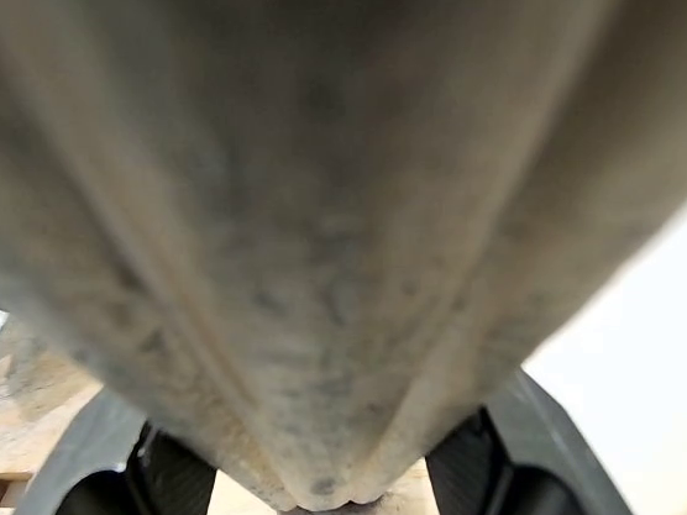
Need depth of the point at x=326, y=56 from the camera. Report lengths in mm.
42 mm
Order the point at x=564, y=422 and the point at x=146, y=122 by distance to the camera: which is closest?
the point at x=146, y=122
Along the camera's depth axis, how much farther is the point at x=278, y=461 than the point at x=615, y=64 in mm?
24 mm
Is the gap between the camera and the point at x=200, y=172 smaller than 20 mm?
no
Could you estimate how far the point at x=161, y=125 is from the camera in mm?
38 mm
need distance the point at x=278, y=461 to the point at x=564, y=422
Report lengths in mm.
49 mm
